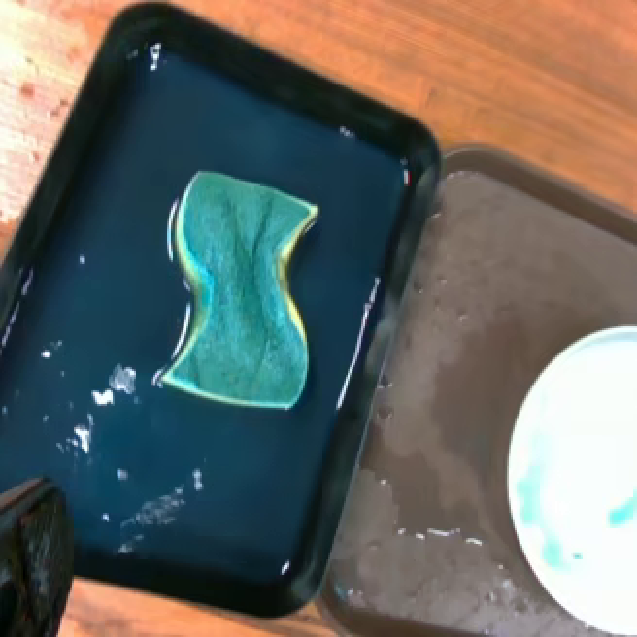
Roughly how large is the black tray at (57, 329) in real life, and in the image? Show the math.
Real span ≈ 27.4 cm
Edges: (87, 578), (320, 78)
Apparent span = √((320 - 87)² + (578 - 78)²) = 552 px
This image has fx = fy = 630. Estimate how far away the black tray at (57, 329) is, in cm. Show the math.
Depth = focal length × real span / apparent span = 630 × 27.4 / 552 = 31.3 cm
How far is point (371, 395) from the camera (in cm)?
32.6
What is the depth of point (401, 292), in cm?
34.2
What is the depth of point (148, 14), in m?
0.32
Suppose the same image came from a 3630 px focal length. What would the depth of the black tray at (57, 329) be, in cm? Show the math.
Depth = focal length × real span / apparent span = 3630 × 27.4 / 552 = 180.2 cm
